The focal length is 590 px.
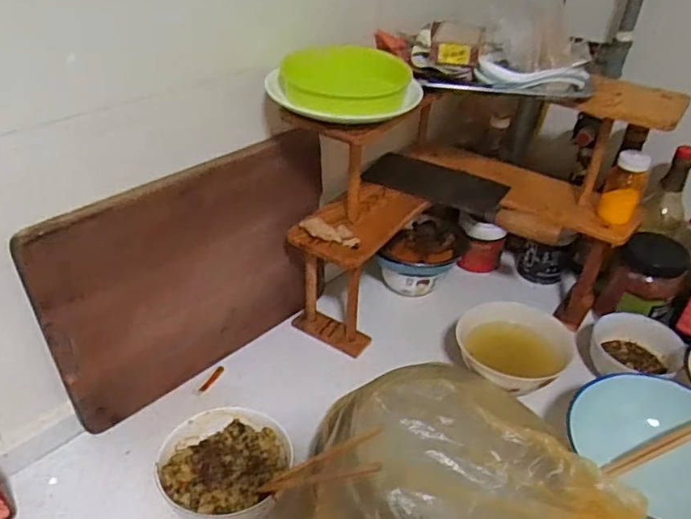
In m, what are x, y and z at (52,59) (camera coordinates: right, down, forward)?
(-0.282, -0.191, 0.604)

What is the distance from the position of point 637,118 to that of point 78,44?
60.5 centimetres

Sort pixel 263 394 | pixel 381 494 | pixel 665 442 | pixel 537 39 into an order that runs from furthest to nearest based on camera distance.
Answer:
pixel 263 394 > pixel 537 39 > pixel 665 442 > pixel 381 494

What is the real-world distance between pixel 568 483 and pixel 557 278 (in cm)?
41.5

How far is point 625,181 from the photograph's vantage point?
2.481 ft

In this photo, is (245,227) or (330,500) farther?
(245,227)

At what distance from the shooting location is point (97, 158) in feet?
2.114

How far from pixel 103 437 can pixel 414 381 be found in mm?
379

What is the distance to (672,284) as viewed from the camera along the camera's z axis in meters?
0.794

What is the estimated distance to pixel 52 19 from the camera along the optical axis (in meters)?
0.602

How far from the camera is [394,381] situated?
649 mm

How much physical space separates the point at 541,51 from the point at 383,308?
402 mm

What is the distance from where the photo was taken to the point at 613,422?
0.635 metres

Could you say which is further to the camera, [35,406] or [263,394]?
[263,394]

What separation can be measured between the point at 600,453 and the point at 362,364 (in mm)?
325

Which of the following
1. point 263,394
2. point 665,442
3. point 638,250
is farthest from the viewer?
point 638,250

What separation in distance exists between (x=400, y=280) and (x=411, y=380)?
0.867ft

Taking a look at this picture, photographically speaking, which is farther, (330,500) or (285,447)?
(285,447)

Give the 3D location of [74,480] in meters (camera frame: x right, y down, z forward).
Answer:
(-0.305, 0.250, 0.663)

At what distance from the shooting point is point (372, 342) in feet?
2.756

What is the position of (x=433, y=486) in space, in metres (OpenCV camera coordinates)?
(0.086, 0.220, 0.557)

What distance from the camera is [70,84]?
61.4 centimetres

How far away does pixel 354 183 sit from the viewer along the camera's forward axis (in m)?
0.745
